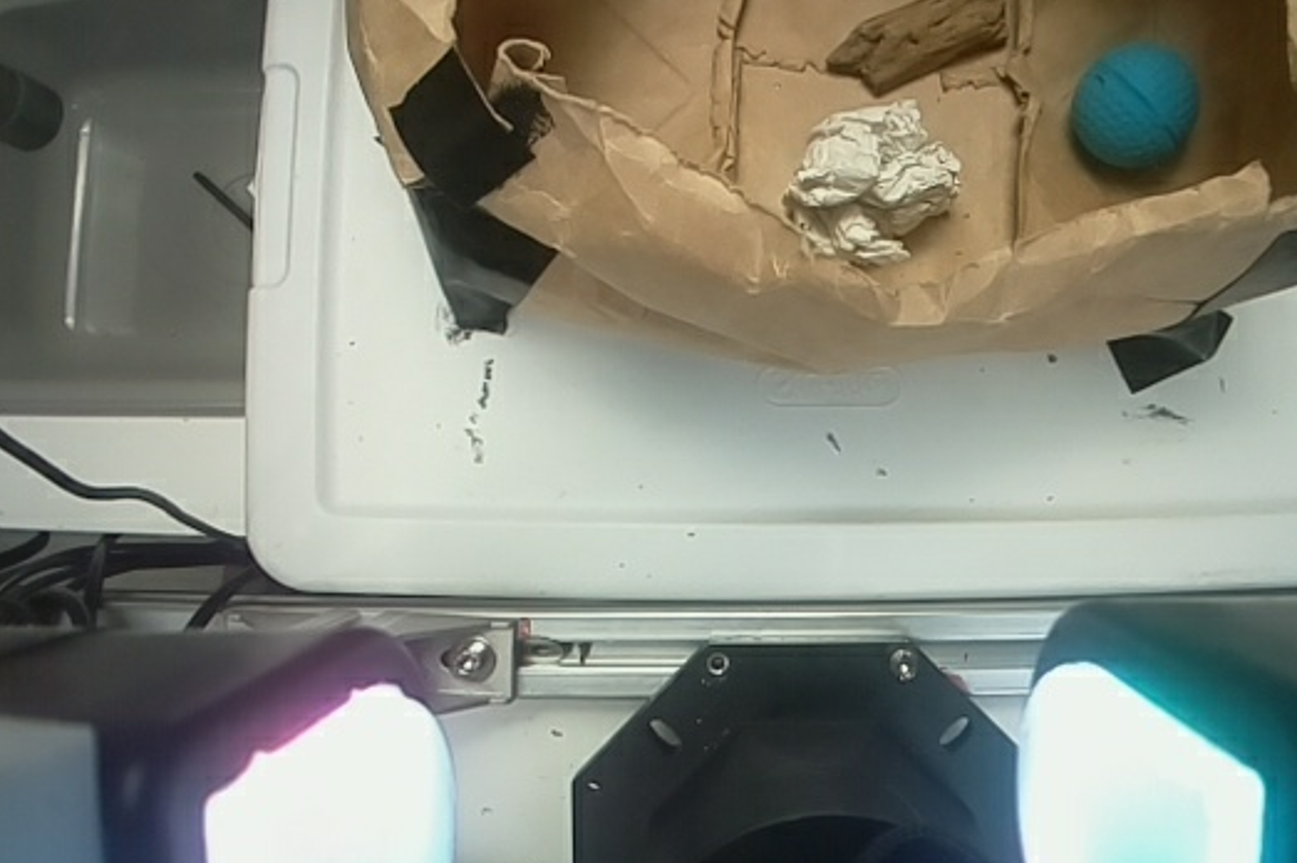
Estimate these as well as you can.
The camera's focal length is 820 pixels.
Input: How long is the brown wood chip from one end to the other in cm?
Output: 6.5 centimetres
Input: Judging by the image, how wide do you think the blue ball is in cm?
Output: 3.9 centimetres
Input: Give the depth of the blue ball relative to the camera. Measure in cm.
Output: 25.7 centimetres
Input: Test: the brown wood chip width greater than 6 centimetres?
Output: no
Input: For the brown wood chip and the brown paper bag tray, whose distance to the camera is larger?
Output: the brown wood chip
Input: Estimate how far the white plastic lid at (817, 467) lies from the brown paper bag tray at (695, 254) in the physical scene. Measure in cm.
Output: 13.6 centimetres
